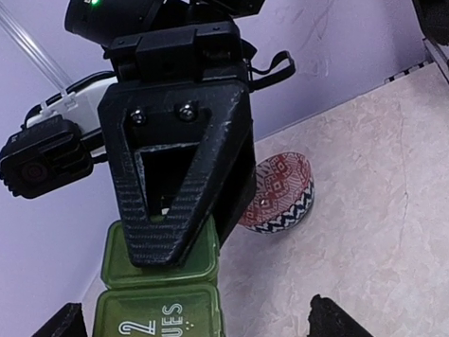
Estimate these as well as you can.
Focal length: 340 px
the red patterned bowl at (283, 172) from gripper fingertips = 366 mm.
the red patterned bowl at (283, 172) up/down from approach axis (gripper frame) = 129 mm down.
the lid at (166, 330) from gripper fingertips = 12 mm.
